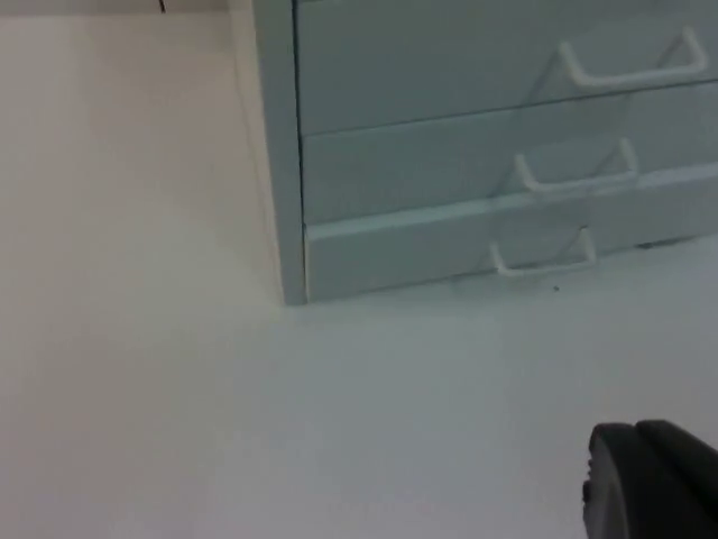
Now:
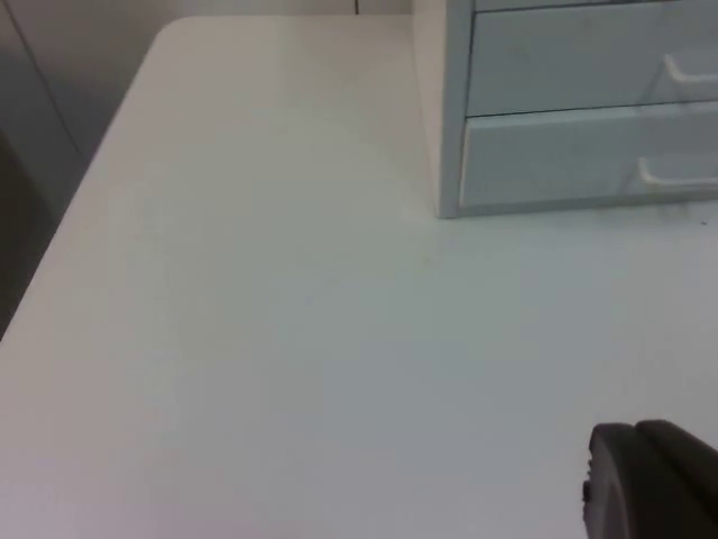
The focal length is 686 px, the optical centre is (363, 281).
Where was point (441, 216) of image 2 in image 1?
[289, 304]
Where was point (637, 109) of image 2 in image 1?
[490, 203]
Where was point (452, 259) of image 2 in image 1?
[304, 363]
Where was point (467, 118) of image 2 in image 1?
[305, 225]
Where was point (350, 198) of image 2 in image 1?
[180, 287]
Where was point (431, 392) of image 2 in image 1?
out of view
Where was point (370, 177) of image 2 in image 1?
[202, 256]
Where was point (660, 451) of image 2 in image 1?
on the gripper
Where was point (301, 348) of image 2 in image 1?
[138, 510]
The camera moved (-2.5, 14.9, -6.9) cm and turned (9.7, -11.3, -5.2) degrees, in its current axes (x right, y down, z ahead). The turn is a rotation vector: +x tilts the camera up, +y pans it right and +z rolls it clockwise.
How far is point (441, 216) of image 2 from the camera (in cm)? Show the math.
Match in image 1: (289, 304)
Lens distortion: small
With the camera's turn undone = (289, 304) rotated by (-9.7, 11.3, 5.2) degrees = (418, 421)
Disparity in y = 421 - 216 = 205 px
Pixels from centre = 421 - 281 = 140 px
Depth = (focal length × move down - pixels from centre × move ahead) / disparity = (686 × 14.9 - 140 × (-6.9)) / 205 = (10221.4 - (-966)) / 205 = 11187.4 / 205 = 54.6 cm
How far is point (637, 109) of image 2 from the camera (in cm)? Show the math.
Match in image 1: (490, 203)
Lens distortion: small
With the camera's turn undone = (490, 203) rotated by (-9.7, 11.3, 5.2) degrees = (638, 337)
Disparity in y = 337 - 109 = 228 px
Pixels from centre = 337 - 281 = 56 px
Depth = (focal length × move down - pixels from centre × move ahead) / disparity = (686 × 14.9 - 56 × (-6.9)) / 228 = (10221.4 - (-386.4)) / 228 = 10607.8 / 228 = 46.5 cm
